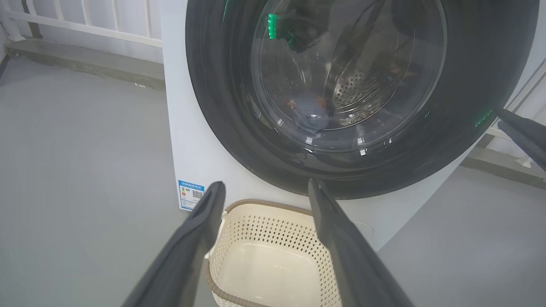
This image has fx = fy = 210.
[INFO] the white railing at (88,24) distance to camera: 1.026 m
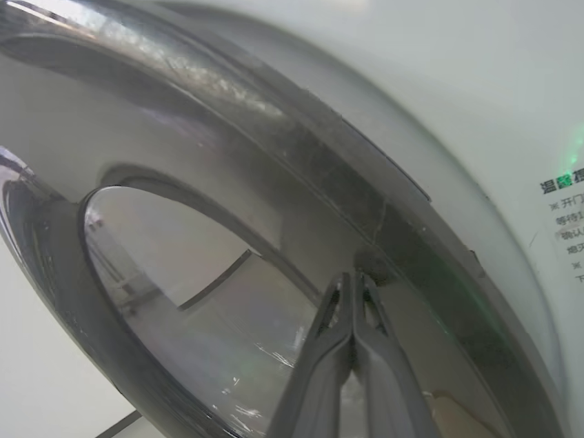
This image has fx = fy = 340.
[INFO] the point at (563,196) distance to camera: 0.086 m
